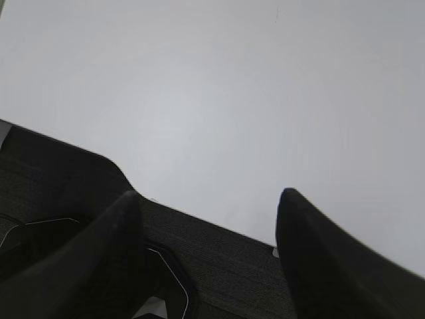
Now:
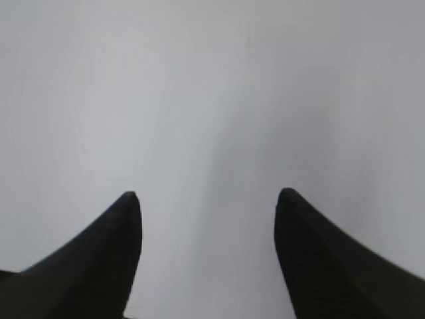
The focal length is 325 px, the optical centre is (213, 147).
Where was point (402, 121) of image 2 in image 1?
[397, 81]
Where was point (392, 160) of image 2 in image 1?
[390, 108]
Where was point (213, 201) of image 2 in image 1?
[238, 116]
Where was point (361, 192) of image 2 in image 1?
[363, 129]
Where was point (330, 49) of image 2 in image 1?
[339, 26]
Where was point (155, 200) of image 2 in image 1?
[192, 108]
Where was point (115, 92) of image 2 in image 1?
[181, 32]
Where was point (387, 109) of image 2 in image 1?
[384, 70]
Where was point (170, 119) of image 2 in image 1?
[215, 54]
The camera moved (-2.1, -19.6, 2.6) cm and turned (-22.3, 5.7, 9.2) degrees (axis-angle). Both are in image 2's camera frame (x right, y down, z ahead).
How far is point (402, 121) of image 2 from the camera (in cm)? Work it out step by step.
Same point in image 1: (397, 81)
Lens distortion: small
Without the rotation = (397, 81) rotated by (22.3, -5.7, -9.2) degrees = (361, -95)
Parallax in y = -95 − 121 = -216 px
Pixels from centre = -95 − 147 = -242 px
Depth = (focal length × move down − pixels from centre × move ahead) ÷ parallax = (325 × (-19.6) − (-242) × 2.6) ÷ (-216) = (-6370 − (-629.2)) ÷ (-216) = -5740.8 ÷ (-216) = 26.6 cm
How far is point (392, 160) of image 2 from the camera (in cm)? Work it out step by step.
Same point in image 1: (390, 108)
Lens distortion: small
Without the rotation = (390, 108) rotated by (22.3, -5.7, -9.2) degrees = (353, -58)
Parallax in y = -58 − 160 = -218 px
Pixels from centre = -58 − 147 = -205 px
Depth = (focal length × move down − pixels from centre × move ahead) ÷ parallax = (325 × (-19.6) − (-205) × 2.6) ÷ (-218) = (-6370 − (-533)) ÷ (-218) = -5837 ÷ (-218) = 26.8 cm
